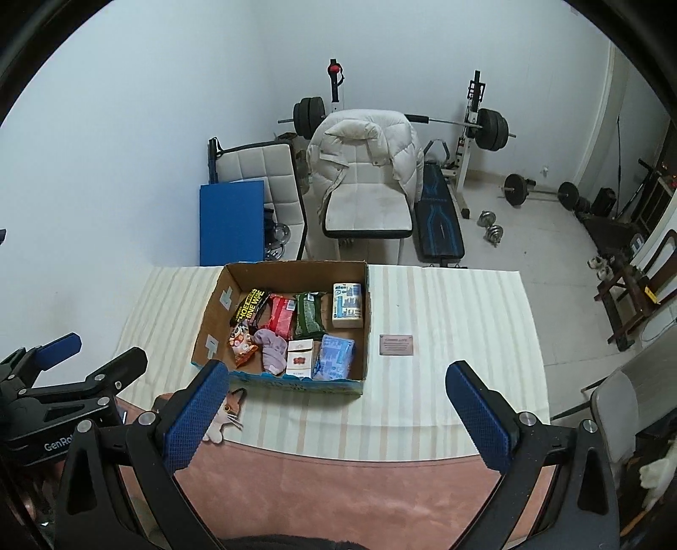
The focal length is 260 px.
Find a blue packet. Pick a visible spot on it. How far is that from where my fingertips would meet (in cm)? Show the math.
Where the fingertips would meet: at (340, 358), depth ~ 12.9 cm
Blue packet: at (334, 358), depth ~ 48.0 cm
Forward = object depth - fingertip depth = 48.0 - 12.9 = 35.1 cm
Right of the fingertips ~ -0.8 cm
Down from the fingertips ~ 9.8 cm
Straight-line distance = sqrt(forward**2 + right**2 + down**2) = sqrt(35.1**2 + (-0.8)**2 + 9.8**2) = 36.5 cm
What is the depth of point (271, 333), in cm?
52.9
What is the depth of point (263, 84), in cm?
134.0
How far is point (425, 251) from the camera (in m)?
1.490
